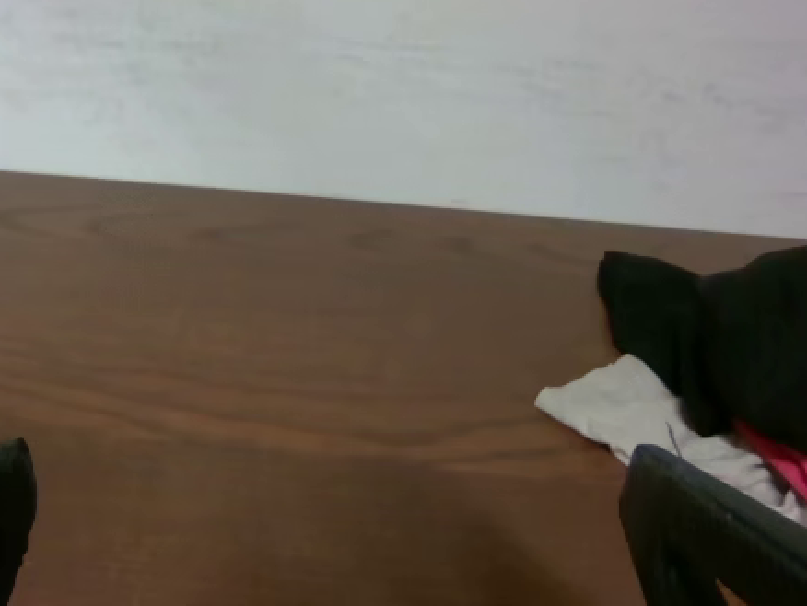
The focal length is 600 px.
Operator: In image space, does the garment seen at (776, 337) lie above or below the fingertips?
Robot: Above.
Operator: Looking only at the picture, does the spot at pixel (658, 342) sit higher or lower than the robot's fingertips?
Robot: Higher.
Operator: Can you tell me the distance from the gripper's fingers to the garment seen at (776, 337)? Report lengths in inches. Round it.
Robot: Approx. 12 in.
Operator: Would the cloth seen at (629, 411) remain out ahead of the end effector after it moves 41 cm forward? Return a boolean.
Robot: False
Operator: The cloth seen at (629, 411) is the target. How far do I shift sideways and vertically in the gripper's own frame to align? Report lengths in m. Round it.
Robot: Right by 0.18 m / down by 0.15 m.
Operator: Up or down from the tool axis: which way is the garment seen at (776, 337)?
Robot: Down.
